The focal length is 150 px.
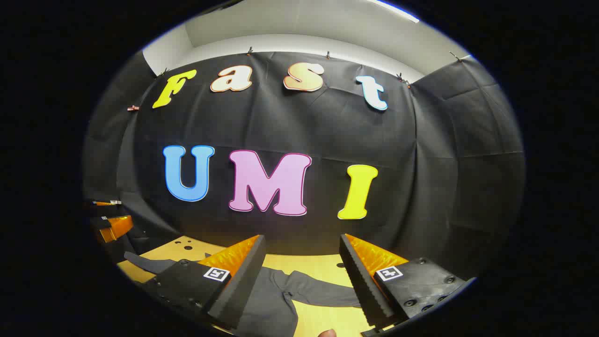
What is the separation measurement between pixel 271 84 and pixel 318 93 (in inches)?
9.56

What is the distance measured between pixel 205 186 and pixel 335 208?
622mm

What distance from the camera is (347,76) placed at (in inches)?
26.36

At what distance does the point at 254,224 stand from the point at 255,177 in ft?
0.86

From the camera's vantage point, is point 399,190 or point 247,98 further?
point 399,190

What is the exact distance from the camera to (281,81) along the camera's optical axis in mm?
638

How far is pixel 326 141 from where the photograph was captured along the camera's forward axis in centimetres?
64.9

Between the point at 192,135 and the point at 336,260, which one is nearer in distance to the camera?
the point at 192,135

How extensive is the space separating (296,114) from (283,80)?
0.25 metres

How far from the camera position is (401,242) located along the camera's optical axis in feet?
2.03

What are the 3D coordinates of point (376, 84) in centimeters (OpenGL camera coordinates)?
(47.1, 62.4, -69.5)

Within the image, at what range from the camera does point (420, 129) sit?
0.69 metres

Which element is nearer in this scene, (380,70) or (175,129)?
(175,129)

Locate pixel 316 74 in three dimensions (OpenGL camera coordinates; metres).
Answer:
(0.089, 0.614, -0.660)

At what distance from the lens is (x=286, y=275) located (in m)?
0.51

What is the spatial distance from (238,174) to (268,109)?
0.36 metres

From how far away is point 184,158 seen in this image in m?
0.55

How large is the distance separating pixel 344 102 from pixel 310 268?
0.94 metres

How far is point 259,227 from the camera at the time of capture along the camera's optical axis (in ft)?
2.15

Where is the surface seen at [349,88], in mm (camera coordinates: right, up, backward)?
(264, 515, -662)

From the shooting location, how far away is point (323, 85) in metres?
0.65
